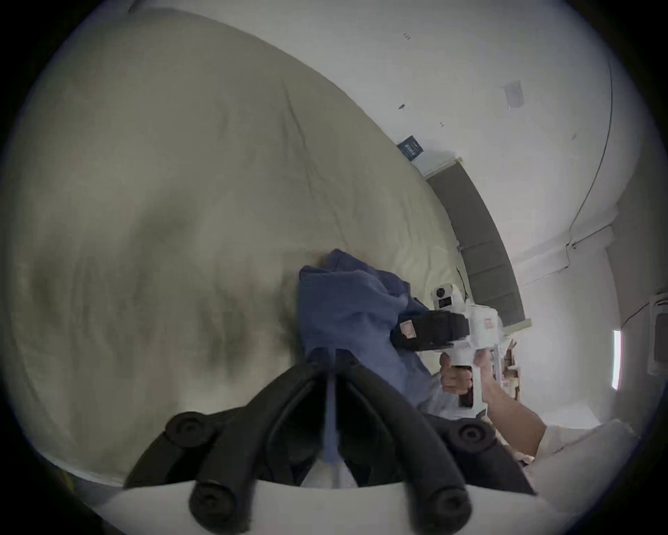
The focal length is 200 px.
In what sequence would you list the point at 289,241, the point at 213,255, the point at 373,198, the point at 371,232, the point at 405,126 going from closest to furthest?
the point at 213,255, the point at 289,241, the point at 371,232, the point at 373,198, the point at 405,126

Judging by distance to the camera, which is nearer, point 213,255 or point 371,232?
point 213,255

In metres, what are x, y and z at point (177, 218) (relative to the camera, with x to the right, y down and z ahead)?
(-0.103, -0.033, 0.101)

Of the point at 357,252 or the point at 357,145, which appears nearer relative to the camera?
the point at 357,252

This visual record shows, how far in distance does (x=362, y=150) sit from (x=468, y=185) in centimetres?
106.2

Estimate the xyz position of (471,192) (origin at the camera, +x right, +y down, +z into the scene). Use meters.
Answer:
(0.884, -0.489, 1.011)

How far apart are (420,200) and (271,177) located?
2.300 ft

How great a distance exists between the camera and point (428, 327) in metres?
0.208

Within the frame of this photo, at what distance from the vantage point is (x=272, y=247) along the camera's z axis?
154 mm

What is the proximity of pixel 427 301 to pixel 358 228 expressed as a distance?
0.250m

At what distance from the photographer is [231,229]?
0.130 metres

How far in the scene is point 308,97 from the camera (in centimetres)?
32.9

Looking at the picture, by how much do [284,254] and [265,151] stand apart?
120 millimetres

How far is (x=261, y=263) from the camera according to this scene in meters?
0.142

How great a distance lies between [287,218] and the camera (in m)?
0.176

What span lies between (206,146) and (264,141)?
74 mm

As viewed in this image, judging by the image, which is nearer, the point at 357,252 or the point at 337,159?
the point at 357,252

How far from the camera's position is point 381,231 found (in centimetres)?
32.0

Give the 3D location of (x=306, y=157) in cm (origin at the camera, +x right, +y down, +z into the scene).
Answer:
(-3.7, -14.6, 23.1)

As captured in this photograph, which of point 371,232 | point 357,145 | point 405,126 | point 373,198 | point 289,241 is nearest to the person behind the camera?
point 289,241

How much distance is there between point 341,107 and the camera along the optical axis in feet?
1.573

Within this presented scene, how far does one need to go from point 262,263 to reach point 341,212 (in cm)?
13.7

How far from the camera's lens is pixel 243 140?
162 millimetres
